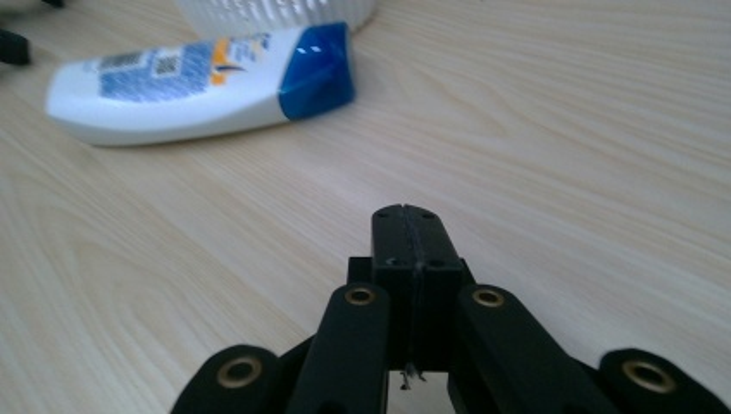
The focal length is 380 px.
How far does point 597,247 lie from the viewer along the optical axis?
0.15 metres

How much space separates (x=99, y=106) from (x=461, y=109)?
0.19 m

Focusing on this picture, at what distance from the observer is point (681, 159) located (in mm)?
165

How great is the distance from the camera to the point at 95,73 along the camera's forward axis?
0.20 metres

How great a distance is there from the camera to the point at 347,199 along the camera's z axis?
0.18 metres

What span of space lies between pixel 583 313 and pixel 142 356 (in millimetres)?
175

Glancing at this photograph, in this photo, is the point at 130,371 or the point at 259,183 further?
the point at 259,183

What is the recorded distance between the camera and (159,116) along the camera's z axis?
0.20 metres

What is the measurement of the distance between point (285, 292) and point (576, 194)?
0.13 m

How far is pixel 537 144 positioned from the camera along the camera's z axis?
0.593 feet

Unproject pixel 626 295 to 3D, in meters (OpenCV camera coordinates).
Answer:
(0.098, 0.033, 0.139)

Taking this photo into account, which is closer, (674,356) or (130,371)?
(674,356)

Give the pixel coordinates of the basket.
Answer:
(276, 14)

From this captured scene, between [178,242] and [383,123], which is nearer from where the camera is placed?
[178,242]

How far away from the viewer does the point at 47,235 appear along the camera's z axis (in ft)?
0.64

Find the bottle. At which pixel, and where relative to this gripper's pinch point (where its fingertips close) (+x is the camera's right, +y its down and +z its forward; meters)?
(199, 81), offset (-0.095, -0.071, 0.081)

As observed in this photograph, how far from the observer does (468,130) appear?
0.19 meters

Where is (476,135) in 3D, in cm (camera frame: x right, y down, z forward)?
(5.6, -3.6, 18.9)

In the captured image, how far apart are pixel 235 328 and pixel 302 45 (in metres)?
0.14
